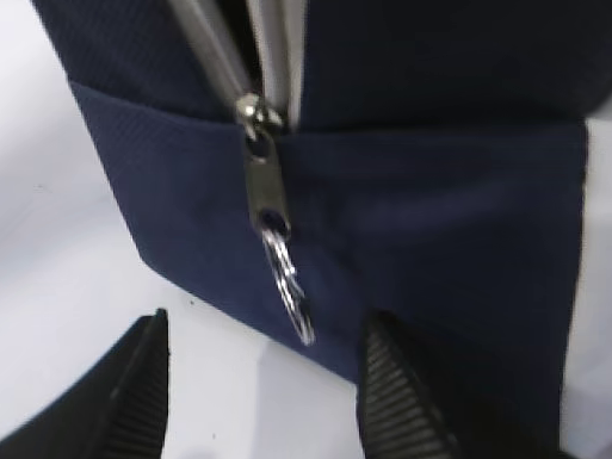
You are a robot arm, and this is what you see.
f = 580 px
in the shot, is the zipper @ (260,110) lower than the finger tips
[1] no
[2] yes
[1] no
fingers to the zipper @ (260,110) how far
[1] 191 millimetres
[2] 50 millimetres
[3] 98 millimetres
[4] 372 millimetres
[2] 50 millimetres
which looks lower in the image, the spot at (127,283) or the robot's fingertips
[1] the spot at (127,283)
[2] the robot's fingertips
[2] the robot's fingertips
